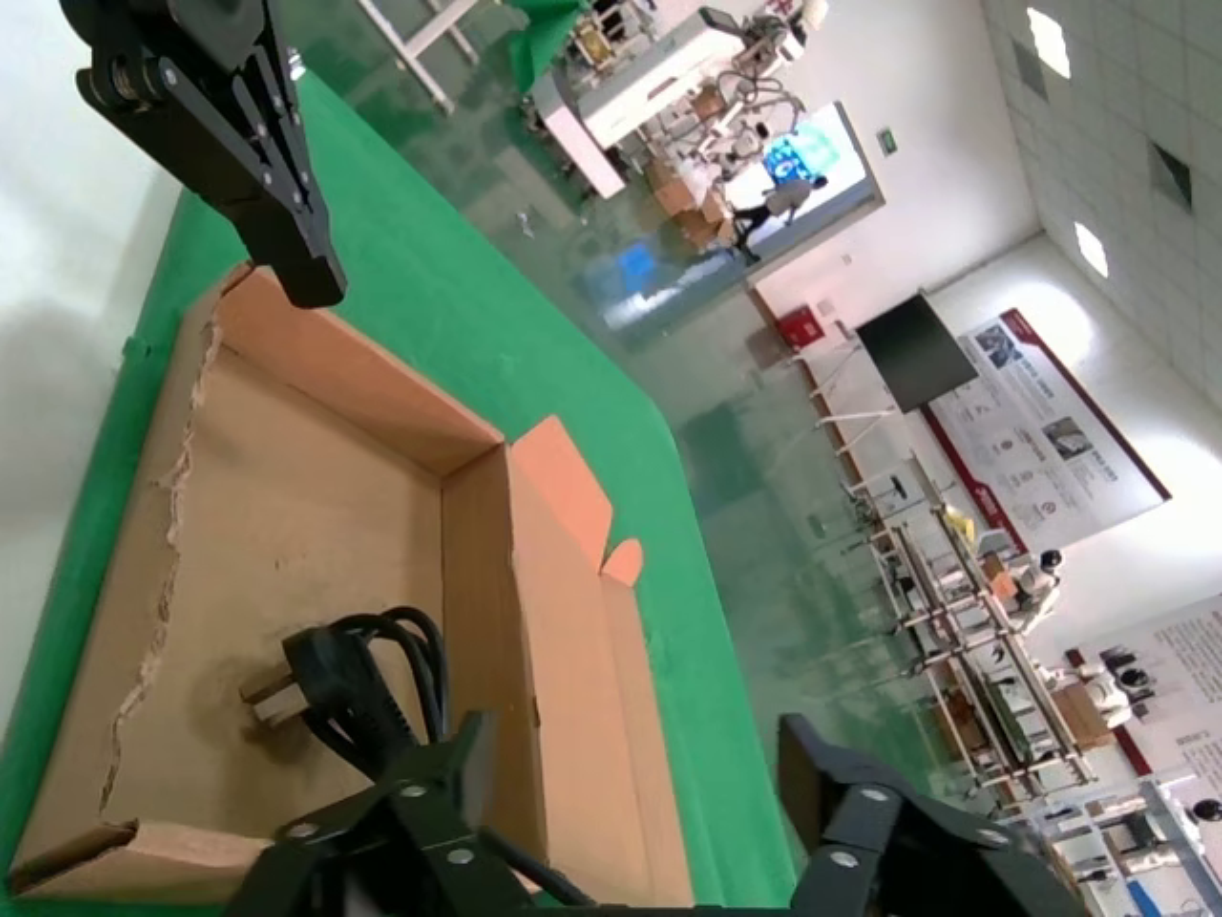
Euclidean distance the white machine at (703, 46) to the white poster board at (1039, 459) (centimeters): 397.7
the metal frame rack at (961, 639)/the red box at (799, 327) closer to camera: metal frame rack
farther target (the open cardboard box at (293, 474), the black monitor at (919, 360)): black monitor
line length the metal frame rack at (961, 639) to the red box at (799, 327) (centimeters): 313.3
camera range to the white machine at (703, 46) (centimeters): 456.4
